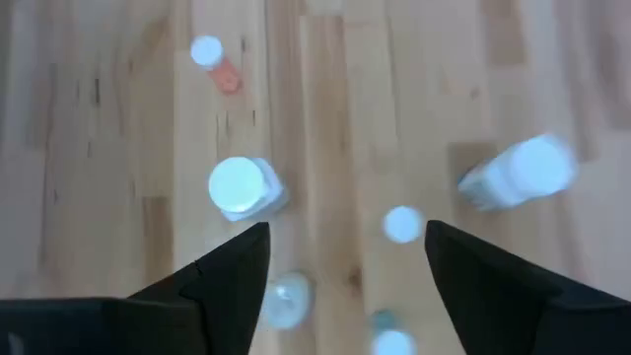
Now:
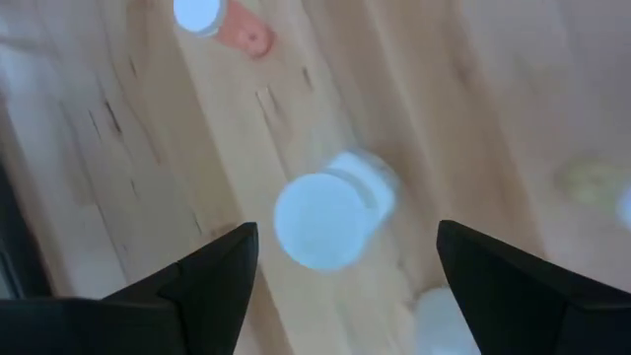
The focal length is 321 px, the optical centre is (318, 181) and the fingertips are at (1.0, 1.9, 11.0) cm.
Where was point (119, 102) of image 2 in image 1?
[109, 83]
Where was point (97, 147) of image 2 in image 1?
[71, 107]
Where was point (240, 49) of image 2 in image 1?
[218, 84]
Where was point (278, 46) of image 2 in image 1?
[242, 92]
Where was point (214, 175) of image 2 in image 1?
[164, 156]
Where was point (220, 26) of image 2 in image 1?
[214, 67]
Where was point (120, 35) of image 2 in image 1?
[132, 42]
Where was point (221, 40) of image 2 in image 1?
[210, 75]
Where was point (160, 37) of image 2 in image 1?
[163, 55]
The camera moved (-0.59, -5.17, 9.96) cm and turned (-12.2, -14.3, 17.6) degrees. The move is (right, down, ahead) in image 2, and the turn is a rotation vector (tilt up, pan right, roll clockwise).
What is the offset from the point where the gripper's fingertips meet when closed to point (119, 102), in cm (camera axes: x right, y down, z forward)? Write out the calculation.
Same point in image 1: (109, 83)
Lens distortion: small
Corrected for the turn = (109, 83) rotated by (12.2, 14.3, -17.6) degrees = (171, 76)
Disparity in x = 171 − 119 = 52 px
Pixels from centre = 171 − 318 = -147 px
Depth = (focal length × move right − pixels from centre × move ahead) ÷ disparity = (321 × (-0.59) − (-147) × 9.96) ÷ 52 = (-189.39 − (-1464.12)) ÷ 52 = 1274.73 ÷ 52 = 24.5 cm
Right of the camera ≈ -15.4 cm
Down from the camera ≈ -6.1 cm
Offset = (right, down, depth) − fingertips = (-15.4, -6.1, 24.5) − (1.0, 1.9, 11.0) = (-16.4, -8.0, 13.5) cm
If I closed now, would that point be between the fingertips? no
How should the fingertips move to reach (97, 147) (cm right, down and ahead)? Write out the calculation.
Same point in image 1: (71, 107)
Lens distortion: small
Corrected for the turn = (71, 107) rotated by (12.2, 14.3, -17.6) degrees = (153, 109)
Disparity in x = 153 − 97 = 56 px
Pixels from centre = 153 − 318 = -165 px
Depth = (focal length × move right − pixels from centre × move ahead) ÷ disparity = (321 × (-0.59) − (-165) × 9.96) ÷ 56 = (-189.39 − (-1643.4)) ÷ 56 = 1454.01 ÷ 56 = 26.0 cm
Right of the camera ≈ -18.2 cm
Down from the camera ≈ -2.8 cm
Offset = (right, down, depth) − fingertips = (-18.2, -2.8, 26.0) − (1.0, 1.9, 11.0) = (-19.2, -4.7, 15.0) cm
If I closed now, would that point be between the fingertips? no
